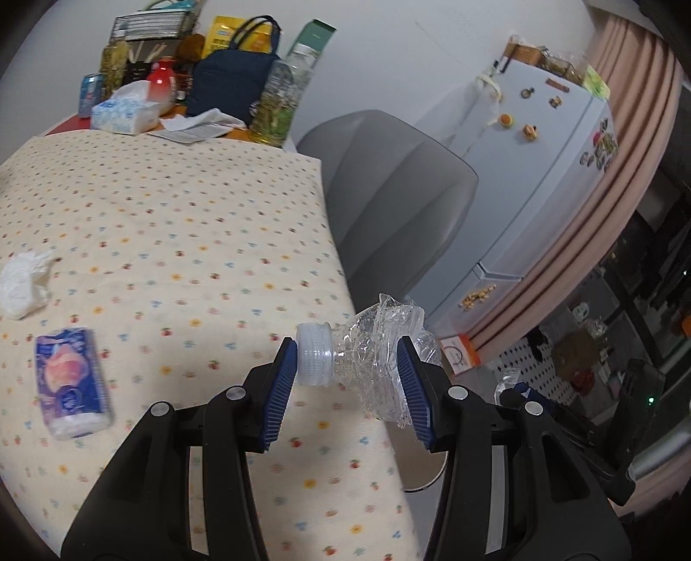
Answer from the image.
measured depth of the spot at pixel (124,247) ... 19.2 centimeters
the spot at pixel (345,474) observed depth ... 15.2 centimeters
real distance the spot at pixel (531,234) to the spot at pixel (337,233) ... 74.5 centimeters
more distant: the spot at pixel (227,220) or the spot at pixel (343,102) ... The spot at pixel (343,102)
